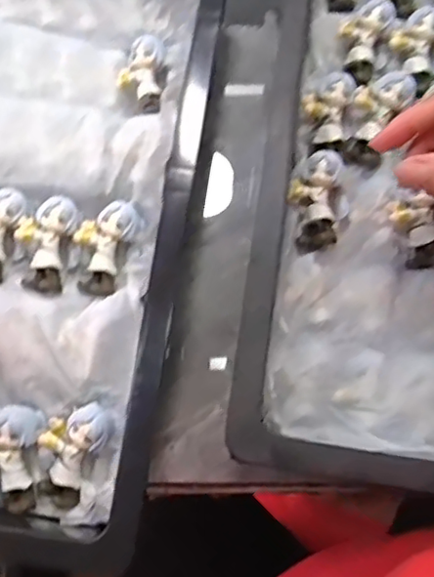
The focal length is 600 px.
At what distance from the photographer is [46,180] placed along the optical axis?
40.2 cm

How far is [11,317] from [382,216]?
0.258 metres

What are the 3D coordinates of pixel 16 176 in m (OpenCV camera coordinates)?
(-0.136, -0.075, 0.402)

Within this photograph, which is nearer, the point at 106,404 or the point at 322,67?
the point at 106,404

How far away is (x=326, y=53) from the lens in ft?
1.539

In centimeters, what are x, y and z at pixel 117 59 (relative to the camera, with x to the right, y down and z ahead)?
(-7.5, -17.1, 45.9)

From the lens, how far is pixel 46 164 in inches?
15.89

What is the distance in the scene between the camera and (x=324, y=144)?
0.434m

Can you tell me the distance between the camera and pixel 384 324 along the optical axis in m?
0.404

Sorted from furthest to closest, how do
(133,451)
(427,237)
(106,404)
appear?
1. (427,237)
2. (106,404)
3. (133,451)

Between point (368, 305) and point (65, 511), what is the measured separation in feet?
0.775

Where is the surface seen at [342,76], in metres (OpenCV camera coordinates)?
(0.086, -0.147, 0.438)

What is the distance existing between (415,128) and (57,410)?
0.879 feet

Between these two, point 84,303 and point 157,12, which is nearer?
point 84,303

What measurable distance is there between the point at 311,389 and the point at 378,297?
0.081 metres

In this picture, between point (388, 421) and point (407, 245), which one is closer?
point (388, 421)

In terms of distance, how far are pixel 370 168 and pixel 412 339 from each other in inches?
4.98

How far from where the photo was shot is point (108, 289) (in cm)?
39.0

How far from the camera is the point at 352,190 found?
0.436 meters

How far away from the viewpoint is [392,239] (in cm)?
42.5

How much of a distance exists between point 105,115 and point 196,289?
13.7cm

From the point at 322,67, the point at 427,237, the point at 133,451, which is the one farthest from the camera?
the point at 322,67

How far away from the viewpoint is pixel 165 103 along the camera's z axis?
409 millimetres
